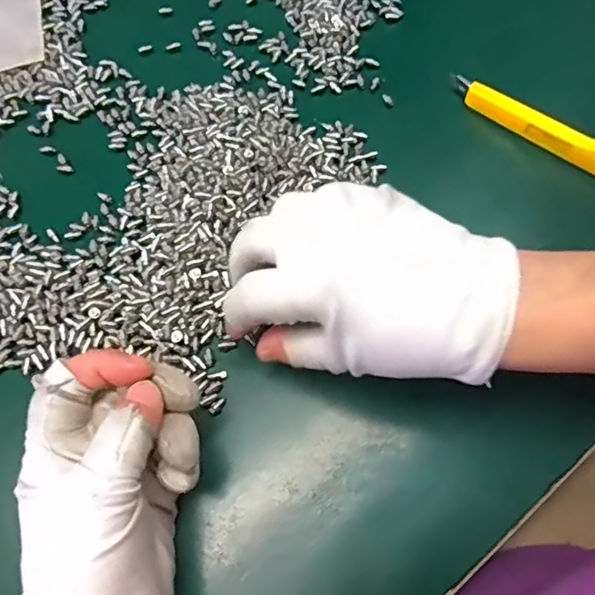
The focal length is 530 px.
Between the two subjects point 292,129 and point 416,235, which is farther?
point 292,129

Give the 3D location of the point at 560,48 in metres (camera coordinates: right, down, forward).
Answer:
(0.230, -0.217, 0.460)

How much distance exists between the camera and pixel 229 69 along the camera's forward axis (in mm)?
376

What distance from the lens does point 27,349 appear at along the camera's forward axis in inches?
11.87

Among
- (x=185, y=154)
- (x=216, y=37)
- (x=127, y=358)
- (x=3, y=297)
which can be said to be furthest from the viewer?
(x=216, y=37)

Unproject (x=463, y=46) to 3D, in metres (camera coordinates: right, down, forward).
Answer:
(0.163, -0.248, 0.522)

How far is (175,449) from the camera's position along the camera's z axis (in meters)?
0.22

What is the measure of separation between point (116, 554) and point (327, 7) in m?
0.38

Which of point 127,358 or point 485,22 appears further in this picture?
point 485,22

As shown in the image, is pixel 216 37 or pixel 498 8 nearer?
pixel 216 37

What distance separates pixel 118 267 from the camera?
0.32 m

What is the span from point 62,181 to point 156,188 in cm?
6.6

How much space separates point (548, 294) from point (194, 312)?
183 millimetres

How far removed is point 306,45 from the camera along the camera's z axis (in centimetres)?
38.0

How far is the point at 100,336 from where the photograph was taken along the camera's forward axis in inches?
11.88

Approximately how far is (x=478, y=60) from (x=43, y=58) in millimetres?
391

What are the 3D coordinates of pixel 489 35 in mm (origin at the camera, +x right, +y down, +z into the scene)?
(181, -247, 498)

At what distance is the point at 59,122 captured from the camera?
366 millimetres

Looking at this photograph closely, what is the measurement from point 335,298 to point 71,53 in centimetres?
30.4

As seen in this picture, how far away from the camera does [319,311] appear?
221mm

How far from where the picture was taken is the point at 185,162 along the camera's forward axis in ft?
1.11

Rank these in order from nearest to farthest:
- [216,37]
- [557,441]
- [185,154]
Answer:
[557,441], [185,154], [216,37]

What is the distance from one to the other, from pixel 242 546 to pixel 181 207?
0.628 feet
